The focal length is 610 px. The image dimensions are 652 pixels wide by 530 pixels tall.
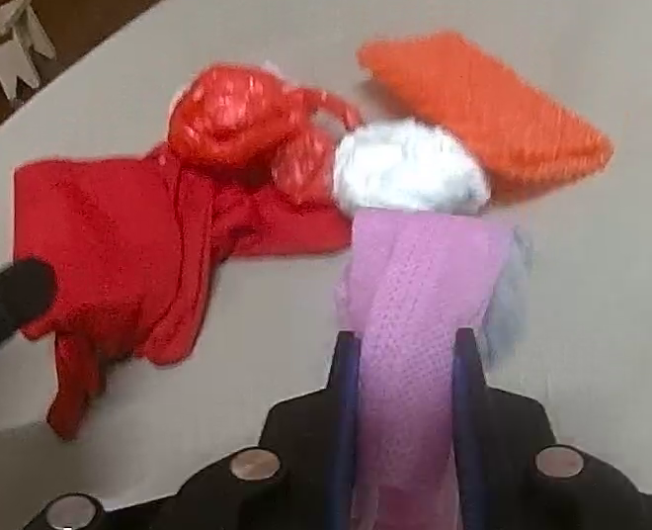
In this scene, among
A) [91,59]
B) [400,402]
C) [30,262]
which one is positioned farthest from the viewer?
[91,59]

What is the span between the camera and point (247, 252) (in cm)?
25.8

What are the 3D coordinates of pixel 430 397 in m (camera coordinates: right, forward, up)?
(0.019, 0.111, -0.025)

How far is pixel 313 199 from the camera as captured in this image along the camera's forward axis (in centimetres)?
25.6

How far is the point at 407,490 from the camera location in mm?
111

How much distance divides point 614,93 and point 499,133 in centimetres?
9.0

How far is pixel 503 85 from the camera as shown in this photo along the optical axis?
0.863 ft

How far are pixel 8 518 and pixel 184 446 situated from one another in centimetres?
8.4

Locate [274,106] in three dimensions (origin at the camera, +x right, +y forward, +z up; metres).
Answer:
(-0.023, 0.250, 0.066)

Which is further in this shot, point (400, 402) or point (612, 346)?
point (612, 346)

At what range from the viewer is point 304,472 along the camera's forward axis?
0.083 metres

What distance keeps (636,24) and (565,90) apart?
0.086 metres

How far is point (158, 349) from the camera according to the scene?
0.753 ft

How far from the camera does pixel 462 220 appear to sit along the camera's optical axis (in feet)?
0.449

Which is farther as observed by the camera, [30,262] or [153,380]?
[153,380]

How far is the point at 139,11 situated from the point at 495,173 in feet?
7.425

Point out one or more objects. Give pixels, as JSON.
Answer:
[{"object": "pink mesh cloth", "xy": [419, 309]}]

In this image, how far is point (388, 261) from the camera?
127 mm
